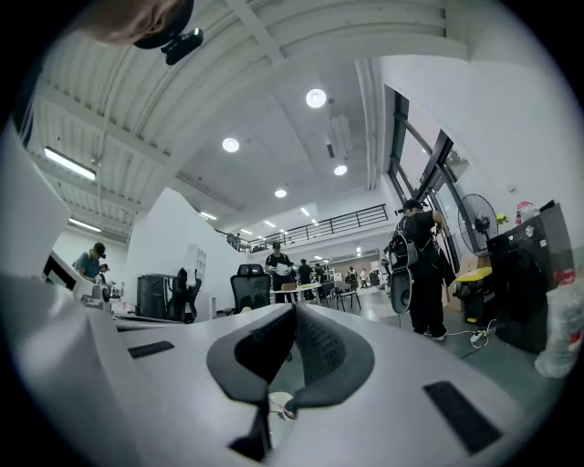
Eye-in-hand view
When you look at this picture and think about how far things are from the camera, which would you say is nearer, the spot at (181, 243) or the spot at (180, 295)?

Should be the spot at (180, 295).

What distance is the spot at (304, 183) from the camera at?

It's 6.88 m away.

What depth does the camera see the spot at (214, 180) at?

About 5.76 m.

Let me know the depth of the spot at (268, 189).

The spot at (268, 189) sits about 6.95 m away.

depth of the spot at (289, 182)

6.73 m.

